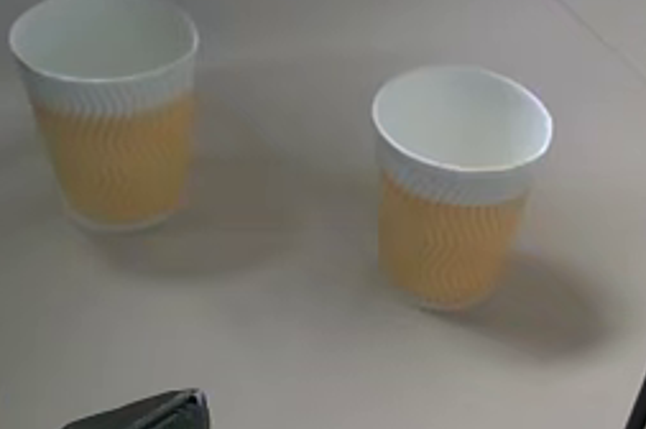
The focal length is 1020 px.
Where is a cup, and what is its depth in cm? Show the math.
Position in the image: (105, 54)
Edge pixels: (34, 109), (192, 109)
Size in the image = 192 - 34 = 158 px
Physical size: about 6.1 cm
Depth = focal length * physical size / size in the image = 1020 * 6.1 / 158 = 39.4 cm
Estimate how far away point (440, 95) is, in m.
0.413
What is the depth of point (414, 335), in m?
0.424
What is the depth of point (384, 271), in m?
0.445
